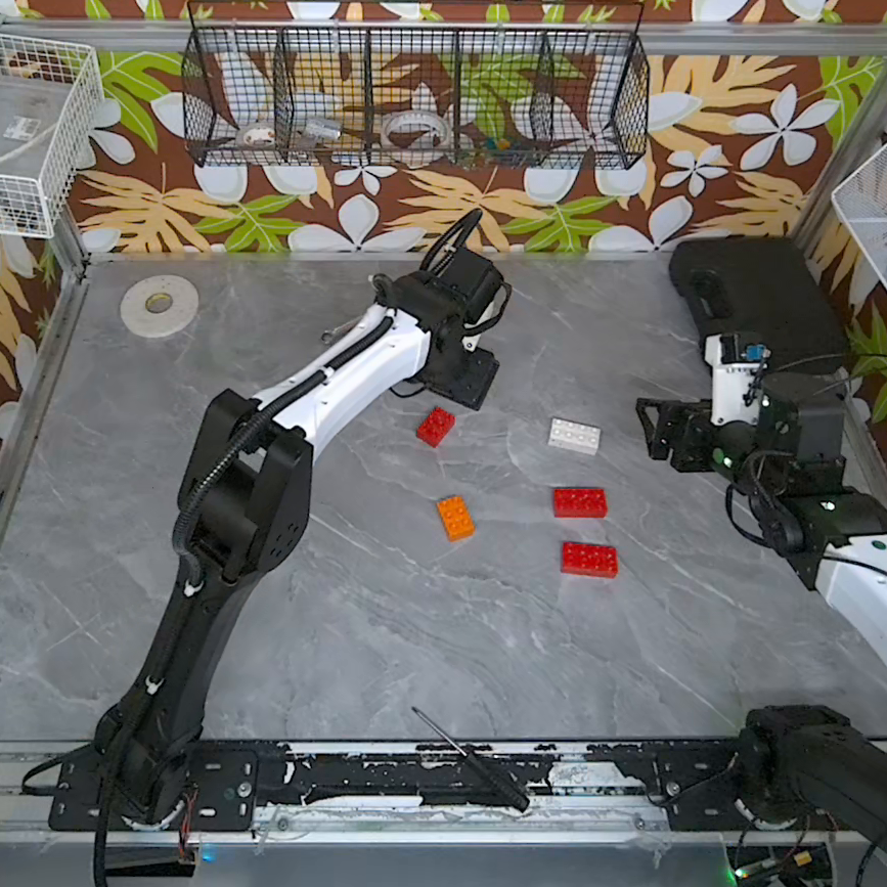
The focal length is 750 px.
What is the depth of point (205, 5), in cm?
93.6
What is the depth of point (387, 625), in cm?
86.4
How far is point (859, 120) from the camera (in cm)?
105.1
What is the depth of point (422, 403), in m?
1.053
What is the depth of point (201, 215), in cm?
120.6
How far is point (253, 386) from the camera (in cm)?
107.1
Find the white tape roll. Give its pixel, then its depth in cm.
(156, 305), 115.7 cm
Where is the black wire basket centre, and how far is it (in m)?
(371, 81), 0.983 m
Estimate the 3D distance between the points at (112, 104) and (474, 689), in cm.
88.8
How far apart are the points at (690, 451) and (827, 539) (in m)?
0.187
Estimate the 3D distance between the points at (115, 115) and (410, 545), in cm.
71.7
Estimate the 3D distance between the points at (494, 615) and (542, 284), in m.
0.540
